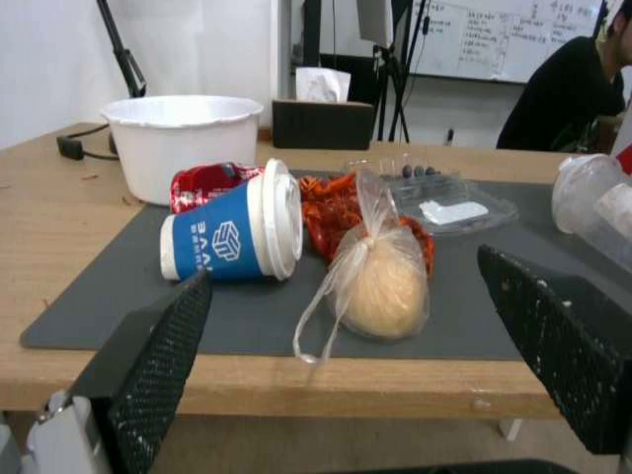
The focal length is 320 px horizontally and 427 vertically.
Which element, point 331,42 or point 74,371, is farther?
point 331,42

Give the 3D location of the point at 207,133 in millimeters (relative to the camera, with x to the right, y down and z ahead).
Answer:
(-136, -100, 409)

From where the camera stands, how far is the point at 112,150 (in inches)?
24.28

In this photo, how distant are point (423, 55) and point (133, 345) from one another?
2702 mm

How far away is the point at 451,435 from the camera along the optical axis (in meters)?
1.158

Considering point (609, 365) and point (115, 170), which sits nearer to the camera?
point (609, 365)

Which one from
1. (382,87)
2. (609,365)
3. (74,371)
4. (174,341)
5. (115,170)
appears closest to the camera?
(609,365)

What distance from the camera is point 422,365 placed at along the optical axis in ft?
0.822

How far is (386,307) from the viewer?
0.256m

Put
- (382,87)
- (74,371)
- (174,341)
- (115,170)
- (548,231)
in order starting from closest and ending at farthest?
(174,341) → (74,371) → (548,231) → (115,170) → (382,87)

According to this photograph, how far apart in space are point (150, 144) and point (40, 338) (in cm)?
20.8

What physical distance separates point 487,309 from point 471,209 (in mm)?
206

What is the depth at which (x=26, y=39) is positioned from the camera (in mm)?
720

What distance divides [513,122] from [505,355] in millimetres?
1928

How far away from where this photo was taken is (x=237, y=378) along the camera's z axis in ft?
0.760

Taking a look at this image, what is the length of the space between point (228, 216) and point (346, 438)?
100.9 cm

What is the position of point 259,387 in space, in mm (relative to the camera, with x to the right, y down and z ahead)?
(-39, 78, 228)

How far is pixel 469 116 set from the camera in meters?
2.777

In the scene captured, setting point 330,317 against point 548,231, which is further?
point 548,231

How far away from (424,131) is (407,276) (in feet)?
9.203

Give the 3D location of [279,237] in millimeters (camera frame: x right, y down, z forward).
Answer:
(-31, -1, 287)

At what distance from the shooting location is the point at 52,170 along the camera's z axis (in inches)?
20.94

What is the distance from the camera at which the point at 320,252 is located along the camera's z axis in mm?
363
